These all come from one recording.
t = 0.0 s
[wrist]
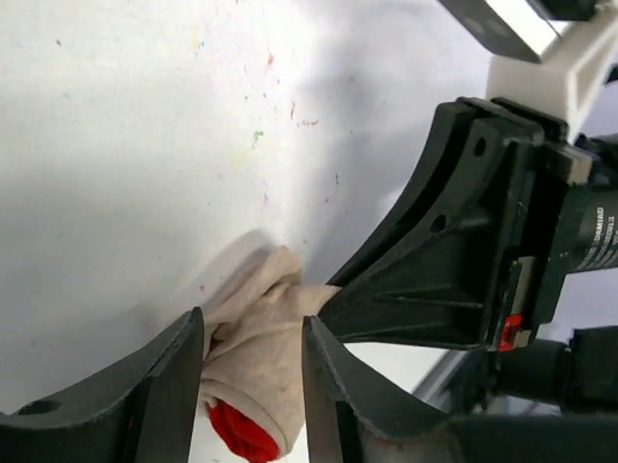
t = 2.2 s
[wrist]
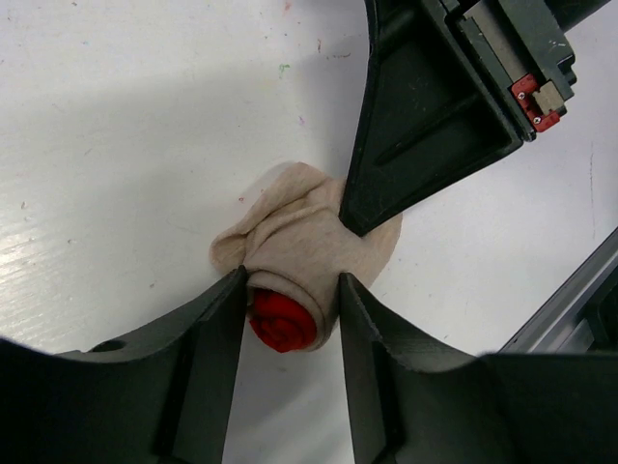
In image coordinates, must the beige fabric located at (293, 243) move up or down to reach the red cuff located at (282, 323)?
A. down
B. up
A
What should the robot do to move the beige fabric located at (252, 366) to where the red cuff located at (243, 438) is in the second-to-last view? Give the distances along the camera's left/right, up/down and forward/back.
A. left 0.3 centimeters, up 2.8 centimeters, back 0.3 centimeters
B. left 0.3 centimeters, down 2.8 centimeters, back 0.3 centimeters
B
